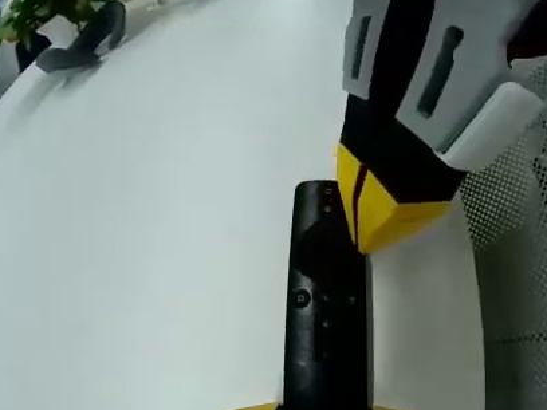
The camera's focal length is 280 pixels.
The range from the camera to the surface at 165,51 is 0.32 m.
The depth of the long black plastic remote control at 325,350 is 0.11 m.
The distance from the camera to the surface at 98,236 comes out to 0.17 m.
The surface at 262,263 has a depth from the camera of 0.15 m.
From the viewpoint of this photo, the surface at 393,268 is 0.14 m away.
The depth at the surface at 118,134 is 0.23 m.
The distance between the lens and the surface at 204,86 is 0.25 m.
